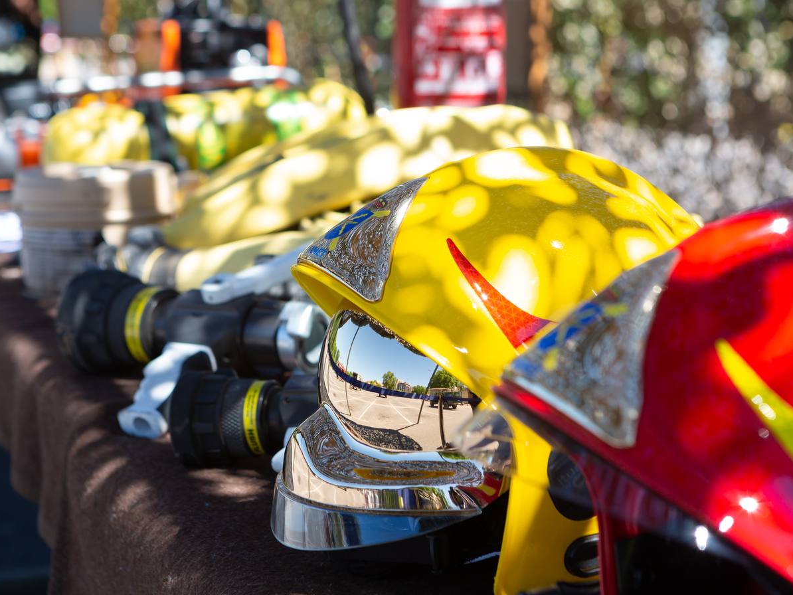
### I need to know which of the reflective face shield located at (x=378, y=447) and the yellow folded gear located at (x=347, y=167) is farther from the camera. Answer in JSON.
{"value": "yellow folded gear"}

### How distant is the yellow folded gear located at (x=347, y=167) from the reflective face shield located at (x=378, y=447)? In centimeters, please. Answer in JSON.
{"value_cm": 63.0}

